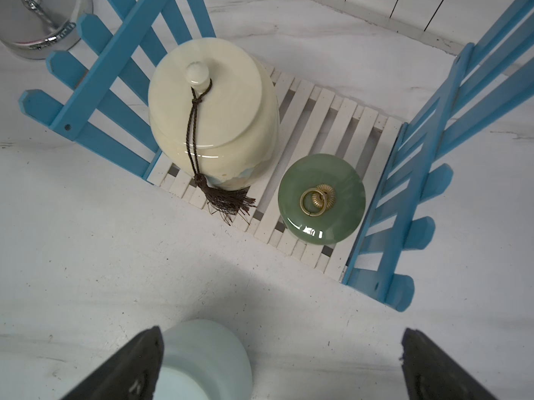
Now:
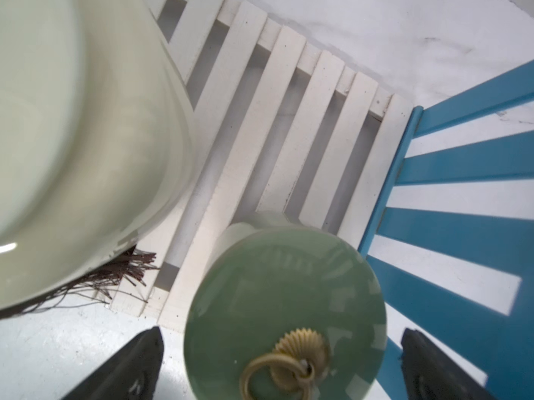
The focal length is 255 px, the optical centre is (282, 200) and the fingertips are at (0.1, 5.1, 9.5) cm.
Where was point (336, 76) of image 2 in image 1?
[352, 110]
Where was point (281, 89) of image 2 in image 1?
[321, 119]
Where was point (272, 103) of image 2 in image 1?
[316, 125]
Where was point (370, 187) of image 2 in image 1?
[376, 168]
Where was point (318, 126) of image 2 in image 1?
[342, 136]
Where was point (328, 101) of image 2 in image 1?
[348, 123]
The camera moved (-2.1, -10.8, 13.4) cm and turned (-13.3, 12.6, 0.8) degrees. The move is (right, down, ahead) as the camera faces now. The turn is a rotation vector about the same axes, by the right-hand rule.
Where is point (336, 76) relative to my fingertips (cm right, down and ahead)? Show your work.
Match in image 1: (352, 110)
Lens distortion: small
With the camera's turn undone = (352, 110) rotated by (13.3, -12.6, -0.8) degrees = (297, 40)
Disparity in x = 297 − 336 = -39 px
Pixels from centre = 297 − 282 = 15 px
Depth = (focal length × move right − pixels from centre × move ahead) ÷ disparity = (255 × (-2.1) − 15 × 13.4) ÷ (-39) = (-535.5 − 201) ÷ (-39) = -736.5 ÷ (-39) = 18.9 cm
Right of the camera ≈ 4.0 cm
Down from the camera ≈ -8.6 cm
From the fingertips = (right, down, depth) − fingertips = (4.0, -8.6, 18.9) − (0.1, 5.1, 9.5) = (3.9, -13.7, 9.4) cm
If I closed now, would that point be between the fingertips? no
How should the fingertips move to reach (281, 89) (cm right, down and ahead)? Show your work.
Match in image 1: (321, 119)
Lens distortion: small
With the camera's turn undone = (321, 119) rotated by (13.3, -12.6, -0.8) degrees = (264, 48)
Disparity in y = 48 − 89 = -41 px
Pixels from centre = 48 − 200 = -152 px
Depth = (focal length × move down − pixels from centre × move ahead) ÷ disparity = (255 × (-10.8) − (-152) × 13.4) ÷ (-41) = (-2754 − (-2036.8)) ÷ (-41) = -717.2 ÷ (-41) = 17.5 cm
Right of the camera ≈ 0.0 cm
Down from the camera ≈ -7.1 cm
From the fingertips = (right, down, depth) − fingertips = (0.0, -7.1, 17.5) − (0.1, 5.1, 9.5) = (-0.1, -12.2, 8.0) cm
If I closed now, would that point be between the fingertips? no
